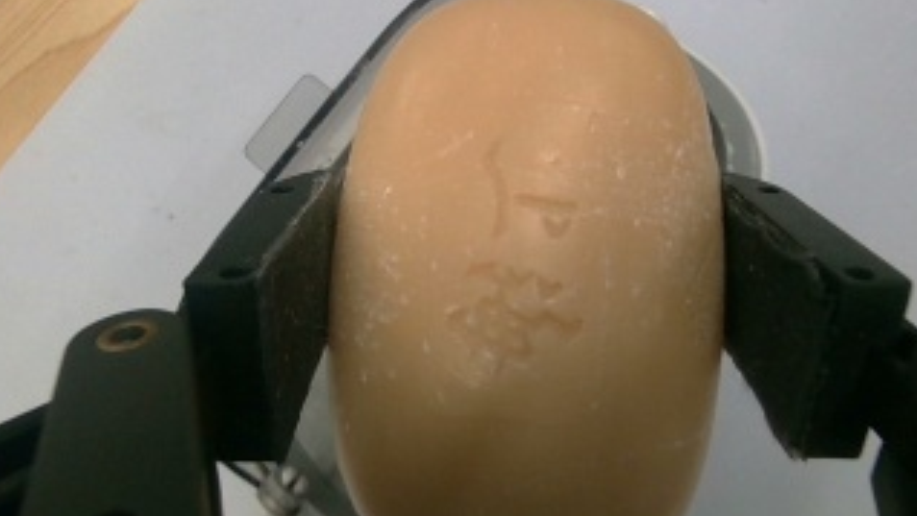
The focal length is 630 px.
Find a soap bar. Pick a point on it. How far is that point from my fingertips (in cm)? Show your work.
Where the fingertips would meet: at (506, 203), depth ≈ 10.8 cm
Soap bar: at (526, 286), depth ≈ 7.9 cm
Ahead = object depth - fingertip depth = 7.9 - 10.8 = -2.9 cm
Right of the fingertips ≈ 0.1 cm
Down from the fingertips ≈ 1.2 cm
Total distance = sqrt(ahead^2 + right^2 + down^2) = sqrt((-2.9)^2 + 0.1^2 + 1.2^2) = 3.1 cm
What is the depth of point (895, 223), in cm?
16.9
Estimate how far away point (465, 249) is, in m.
0.081
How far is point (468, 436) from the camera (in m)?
0.079
